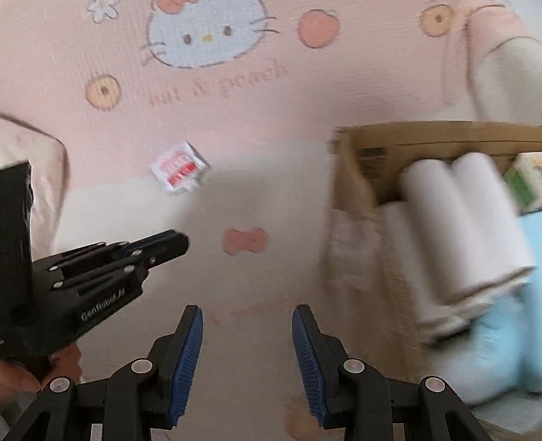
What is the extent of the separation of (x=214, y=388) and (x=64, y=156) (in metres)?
0.487

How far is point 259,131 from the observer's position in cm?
47.1

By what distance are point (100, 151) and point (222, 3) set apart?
0.331 meters

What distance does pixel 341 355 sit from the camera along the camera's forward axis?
0.086 metres

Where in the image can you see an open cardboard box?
(357, 167)

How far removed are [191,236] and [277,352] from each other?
20.8cm

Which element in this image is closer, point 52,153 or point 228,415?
point 228,415

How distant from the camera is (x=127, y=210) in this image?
1.460ft

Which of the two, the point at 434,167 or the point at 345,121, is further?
the point at 345,121

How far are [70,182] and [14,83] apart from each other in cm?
24.0

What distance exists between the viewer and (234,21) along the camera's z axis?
35.7 cm

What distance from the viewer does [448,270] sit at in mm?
193

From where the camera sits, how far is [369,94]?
1.480ft

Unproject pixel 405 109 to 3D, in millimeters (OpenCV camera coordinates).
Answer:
(255, -207, 461)

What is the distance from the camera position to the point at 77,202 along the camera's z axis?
46.3 cm

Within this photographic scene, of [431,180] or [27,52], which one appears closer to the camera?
[431,180]

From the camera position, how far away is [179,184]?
45.5 centimetres

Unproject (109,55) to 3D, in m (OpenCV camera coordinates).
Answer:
(-0.242, -0.266, 0.339)
